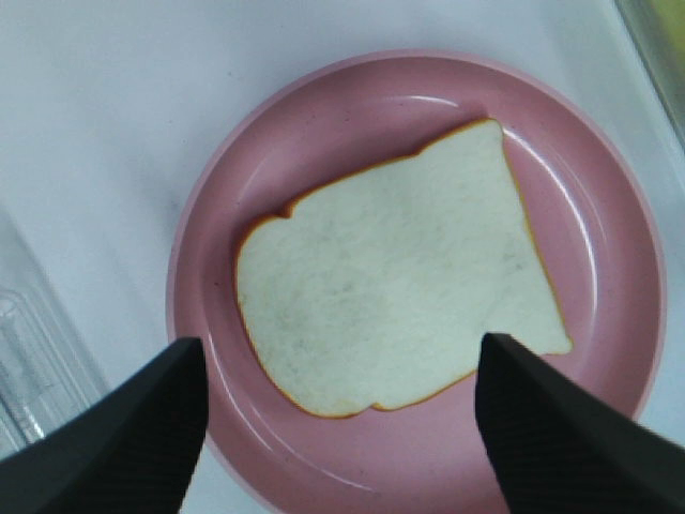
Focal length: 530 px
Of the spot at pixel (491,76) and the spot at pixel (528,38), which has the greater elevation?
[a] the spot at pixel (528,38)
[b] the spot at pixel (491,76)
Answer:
b
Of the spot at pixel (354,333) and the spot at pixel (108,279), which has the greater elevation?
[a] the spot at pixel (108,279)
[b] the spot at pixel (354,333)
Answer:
b
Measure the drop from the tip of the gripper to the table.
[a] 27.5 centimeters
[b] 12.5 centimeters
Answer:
b
